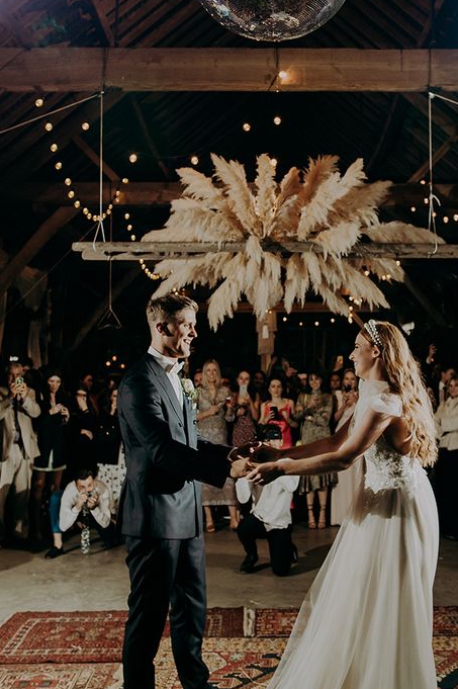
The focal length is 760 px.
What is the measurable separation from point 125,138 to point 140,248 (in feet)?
21.7

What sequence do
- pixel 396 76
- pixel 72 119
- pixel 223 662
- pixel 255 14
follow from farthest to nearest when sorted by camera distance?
pixel 72 119 → pixel 396 76 → pixel 223 662 → pixel 255 14

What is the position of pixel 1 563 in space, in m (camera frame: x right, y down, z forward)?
(-1.88, 1.80, 6.68)

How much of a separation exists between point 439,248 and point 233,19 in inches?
128

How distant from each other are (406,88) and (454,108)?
3587 mm

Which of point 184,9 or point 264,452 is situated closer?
point 264,452

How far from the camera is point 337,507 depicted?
7694mm

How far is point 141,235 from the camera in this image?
52.5 ft

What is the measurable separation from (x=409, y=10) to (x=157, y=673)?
6.99 metres

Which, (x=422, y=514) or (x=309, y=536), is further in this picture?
(x=309, y=536)

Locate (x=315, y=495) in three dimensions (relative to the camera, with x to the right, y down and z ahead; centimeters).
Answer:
(92, 157, 813)

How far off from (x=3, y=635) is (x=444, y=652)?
2.49m

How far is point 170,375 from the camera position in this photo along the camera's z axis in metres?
3.28

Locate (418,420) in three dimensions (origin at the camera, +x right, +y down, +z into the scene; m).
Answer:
(0.77, 0.31, 3.09)

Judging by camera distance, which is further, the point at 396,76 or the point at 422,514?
the point at 396,76

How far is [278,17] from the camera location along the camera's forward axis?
8.02 feet

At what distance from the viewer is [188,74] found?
613cm

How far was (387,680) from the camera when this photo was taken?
9.38 ft

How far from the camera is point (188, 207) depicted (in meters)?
4.73

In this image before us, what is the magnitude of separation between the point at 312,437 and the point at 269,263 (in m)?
3.96

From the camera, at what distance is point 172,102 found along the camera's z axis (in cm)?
1090

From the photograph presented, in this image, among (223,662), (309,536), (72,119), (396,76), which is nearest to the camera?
(223,662)

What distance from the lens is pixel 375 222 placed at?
4657mm
